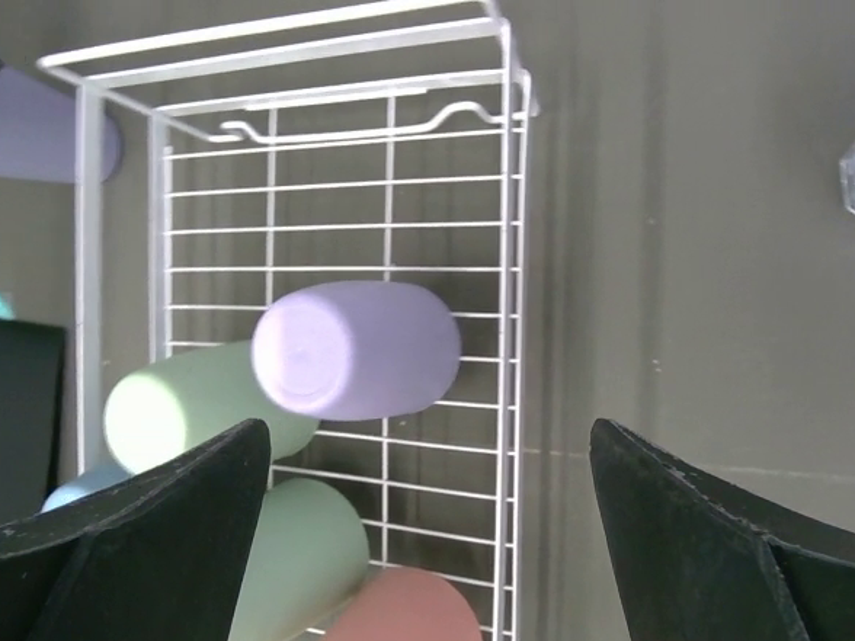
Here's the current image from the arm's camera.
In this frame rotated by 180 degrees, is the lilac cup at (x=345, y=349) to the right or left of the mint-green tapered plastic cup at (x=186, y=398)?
left
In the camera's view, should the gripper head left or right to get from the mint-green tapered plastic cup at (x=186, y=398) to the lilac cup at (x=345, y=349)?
right
